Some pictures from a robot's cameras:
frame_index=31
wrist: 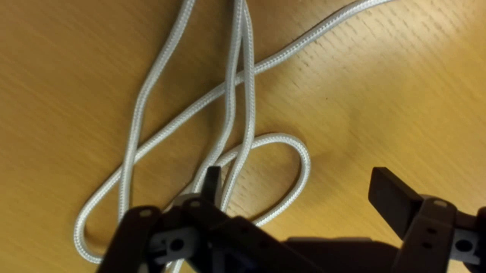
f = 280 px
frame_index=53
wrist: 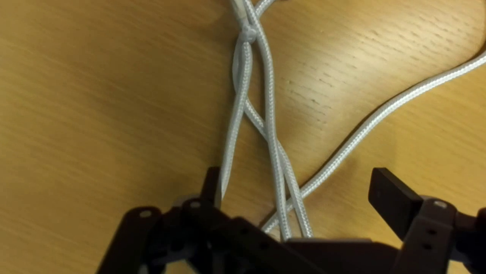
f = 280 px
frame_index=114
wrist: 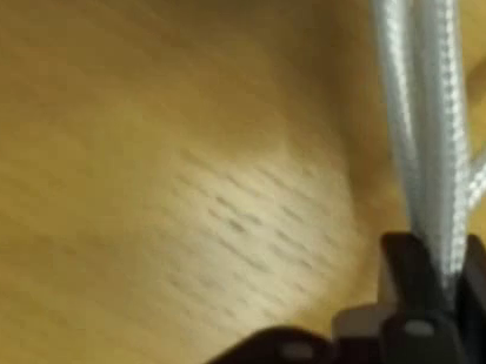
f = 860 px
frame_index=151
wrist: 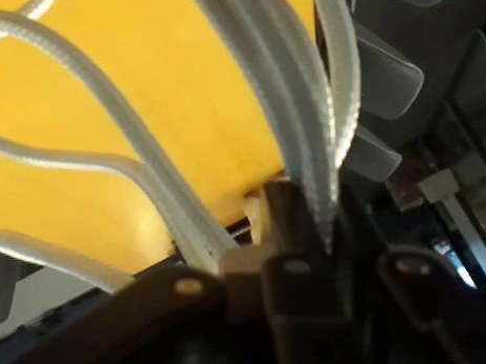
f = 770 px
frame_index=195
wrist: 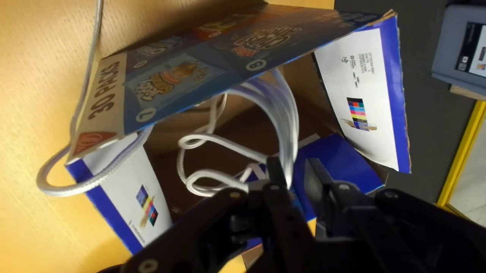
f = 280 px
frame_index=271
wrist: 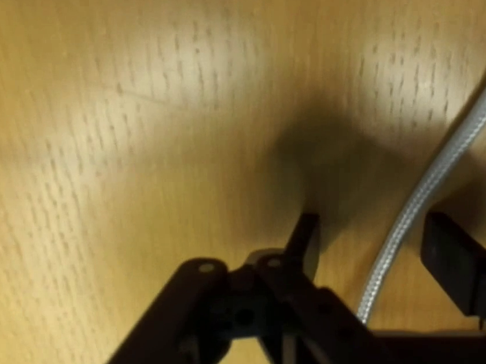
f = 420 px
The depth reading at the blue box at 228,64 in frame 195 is 20.2 centimetres.
